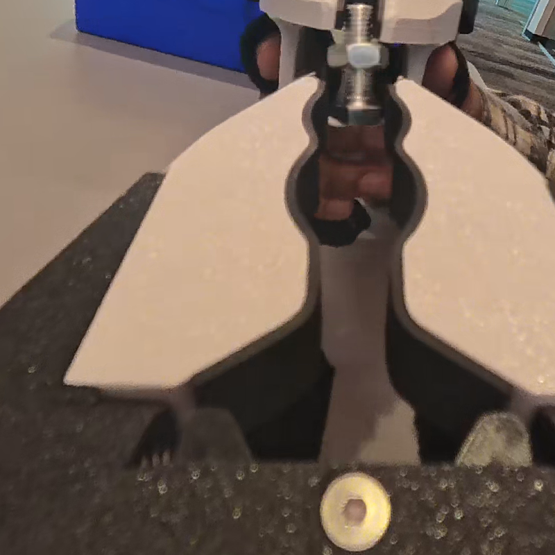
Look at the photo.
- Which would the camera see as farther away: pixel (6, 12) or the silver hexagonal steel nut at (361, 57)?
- Pixel (6, 12).
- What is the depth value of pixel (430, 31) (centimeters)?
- Around 13.8 centimeters.
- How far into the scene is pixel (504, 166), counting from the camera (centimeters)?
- Around 9.1 centimeters.
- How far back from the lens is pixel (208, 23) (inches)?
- Around 17.2 inches.
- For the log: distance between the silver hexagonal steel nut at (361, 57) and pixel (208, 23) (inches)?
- Around 14.2 inches.
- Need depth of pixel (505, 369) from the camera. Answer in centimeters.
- Around 6.8 centimeters.
